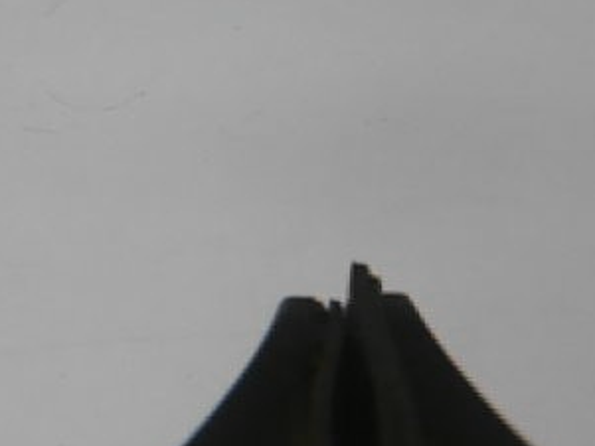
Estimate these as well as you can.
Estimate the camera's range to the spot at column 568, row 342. 33.2 cm
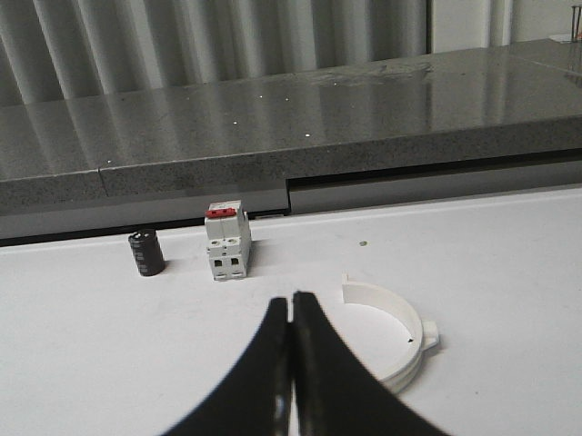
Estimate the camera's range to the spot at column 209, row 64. 107.5 cm
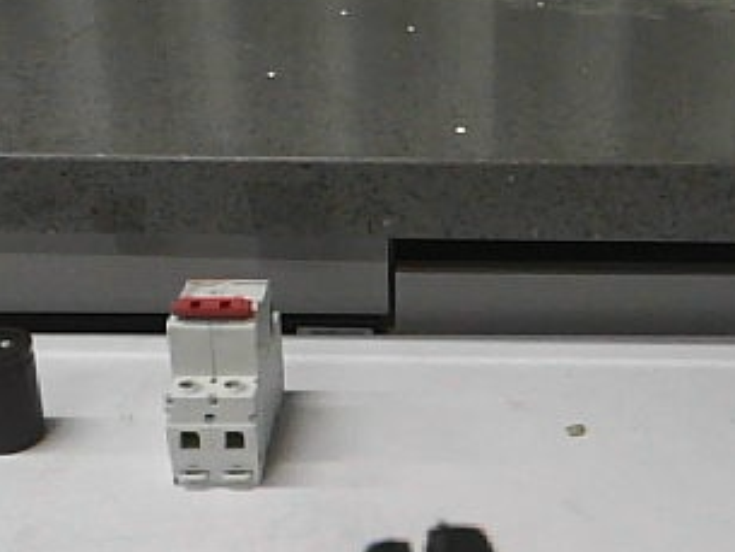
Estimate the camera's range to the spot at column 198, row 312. 46.5 cm
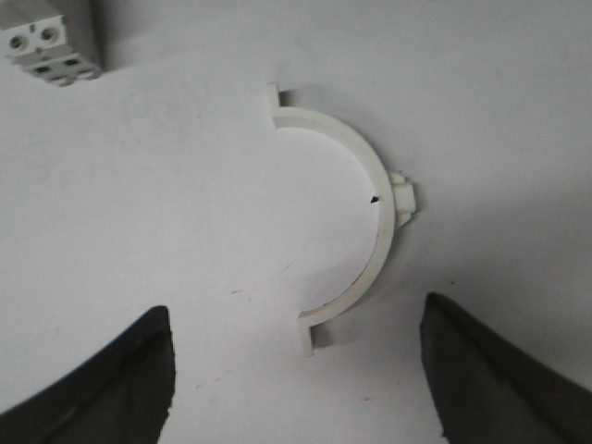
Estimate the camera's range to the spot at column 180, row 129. 28.2 cm
